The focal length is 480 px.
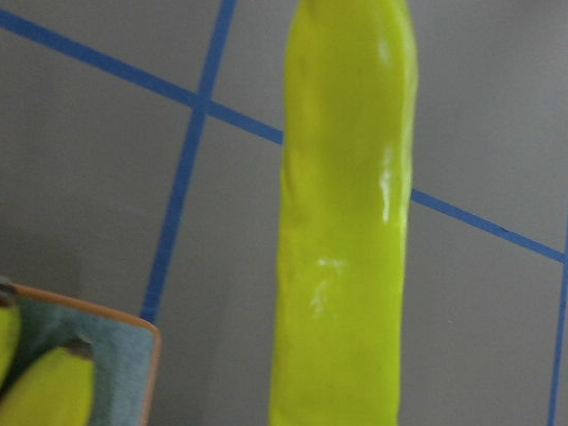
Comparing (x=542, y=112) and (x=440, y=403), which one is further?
(x=542, y=112)

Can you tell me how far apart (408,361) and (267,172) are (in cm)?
19.4

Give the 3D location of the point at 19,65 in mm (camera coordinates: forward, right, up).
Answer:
(284, -154, 86)

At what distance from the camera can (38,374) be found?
0.682ft

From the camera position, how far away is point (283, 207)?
0.146 meters

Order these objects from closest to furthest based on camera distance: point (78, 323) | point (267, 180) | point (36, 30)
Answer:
1. point (78, 323)
2. point (36, 30)
3. point (267, 180)

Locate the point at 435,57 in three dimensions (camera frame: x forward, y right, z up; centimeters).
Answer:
(43.7, 13.6, 13.9)

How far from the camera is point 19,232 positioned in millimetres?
277

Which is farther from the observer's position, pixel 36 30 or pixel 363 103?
pixel 36 30

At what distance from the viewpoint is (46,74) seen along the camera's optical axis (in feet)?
0.953

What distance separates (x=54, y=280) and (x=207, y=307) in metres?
0.094

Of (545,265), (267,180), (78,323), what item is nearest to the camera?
(78,323)

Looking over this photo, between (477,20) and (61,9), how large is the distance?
36.8 centimetres

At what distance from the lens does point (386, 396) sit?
13.6 centimetres

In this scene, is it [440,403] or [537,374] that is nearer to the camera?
[440,403]

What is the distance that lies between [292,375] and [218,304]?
7.71 inches

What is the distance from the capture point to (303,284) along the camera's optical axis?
13.8 cm

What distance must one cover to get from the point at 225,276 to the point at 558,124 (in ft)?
1.319

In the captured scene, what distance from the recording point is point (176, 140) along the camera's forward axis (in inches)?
12.73

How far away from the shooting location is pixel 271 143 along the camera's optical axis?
0.355 m

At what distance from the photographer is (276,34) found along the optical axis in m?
0.364

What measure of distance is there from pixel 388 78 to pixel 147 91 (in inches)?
8.84

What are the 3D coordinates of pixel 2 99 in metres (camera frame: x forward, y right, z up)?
(0.279, -0.160, 0.065)
